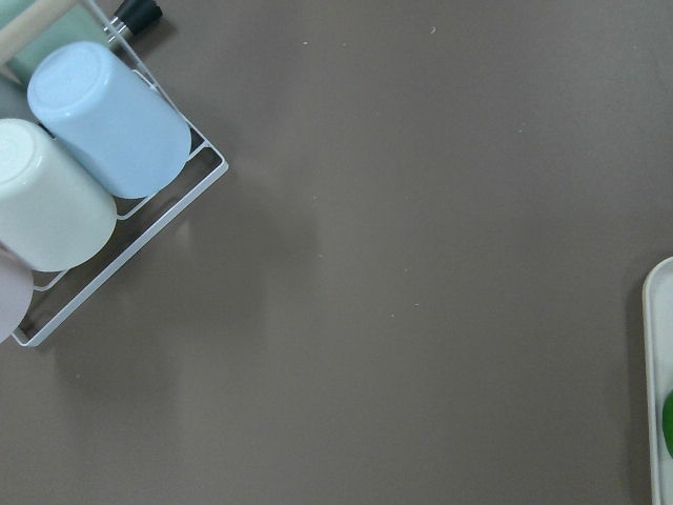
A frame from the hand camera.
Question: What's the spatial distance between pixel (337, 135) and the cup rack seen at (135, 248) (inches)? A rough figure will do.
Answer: The distance from pixel (337, 135) to the cup rack seen at (135, 248) is 8in.

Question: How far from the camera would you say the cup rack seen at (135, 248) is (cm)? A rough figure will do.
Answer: The camera sees the cup rack seen at (135, 248) at a depth of 42cm.

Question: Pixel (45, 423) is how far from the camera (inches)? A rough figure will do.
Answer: Pixel (45, 423) sits 16in from the camera.

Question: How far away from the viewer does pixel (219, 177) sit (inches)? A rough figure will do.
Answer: The range from the camera to pixel (219, 177) is 17in.

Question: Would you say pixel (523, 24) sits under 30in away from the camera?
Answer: yes

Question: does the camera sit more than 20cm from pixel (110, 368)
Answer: yes

